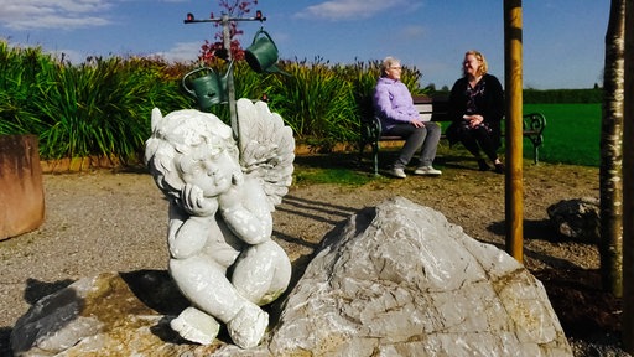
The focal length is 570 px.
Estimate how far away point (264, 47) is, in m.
2.52
